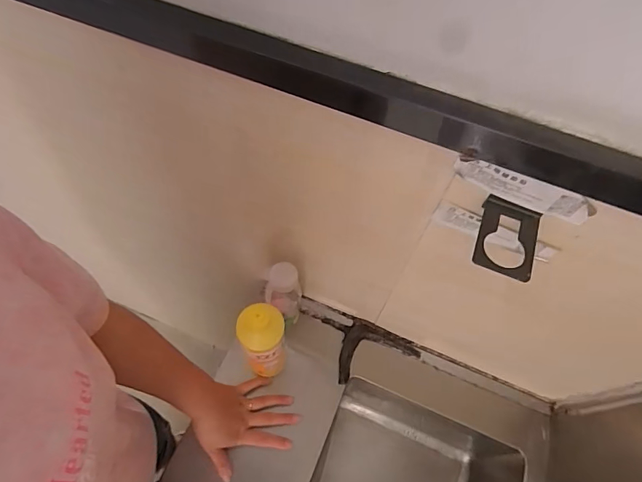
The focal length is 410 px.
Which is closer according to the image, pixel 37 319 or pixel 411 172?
pixel 37 319

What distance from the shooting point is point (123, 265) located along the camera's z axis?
0.895 meters

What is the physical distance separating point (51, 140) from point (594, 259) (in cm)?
72.5

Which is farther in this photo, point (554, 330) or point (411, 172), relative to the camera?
point (554, 330)

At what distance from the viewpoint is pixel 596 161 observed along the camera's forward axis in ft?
0.975

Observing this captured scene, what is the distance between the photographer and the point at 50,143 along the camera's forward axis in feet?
2.072

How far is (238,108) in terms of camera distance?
0.406 metres

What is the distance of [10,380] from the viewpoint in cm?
25.6

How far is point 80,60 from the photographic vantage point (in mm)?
451

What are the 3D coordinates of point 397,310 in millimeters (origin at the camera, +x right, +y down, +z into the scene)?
(122, 112, 663)

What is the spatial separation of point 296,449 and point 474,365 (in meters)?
0.329

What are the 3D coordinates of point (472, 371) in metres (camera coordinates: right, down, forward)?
(0.256, 0.220, 0.695)

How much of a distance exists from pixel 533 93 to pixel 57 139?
629mm

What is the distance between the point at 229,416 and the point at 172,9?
0.510 m

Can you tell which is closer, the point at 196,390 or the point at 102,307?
the point at 102,307

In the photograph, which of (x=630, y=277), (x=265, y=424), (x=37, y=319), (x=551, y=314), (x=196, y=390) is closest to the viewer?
(x=37, y=319)

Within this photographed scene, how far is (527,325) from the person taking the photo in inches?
21.22

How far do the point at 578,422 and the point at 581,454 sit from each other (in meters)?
0.049

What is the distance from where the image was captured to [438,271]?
51.9 cm

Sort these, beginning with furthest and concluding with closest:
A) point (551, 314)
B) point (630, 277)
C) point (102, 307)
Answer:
point (551, 314), point (102, 307), point (630, 277)

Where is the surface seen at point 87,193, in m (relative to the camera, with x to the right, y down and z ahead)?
(-0.414, -0.085, 0.732)

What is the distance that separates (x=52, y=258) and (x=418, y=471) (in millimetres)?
801

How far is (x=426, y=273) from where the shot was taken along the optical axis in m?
0.532
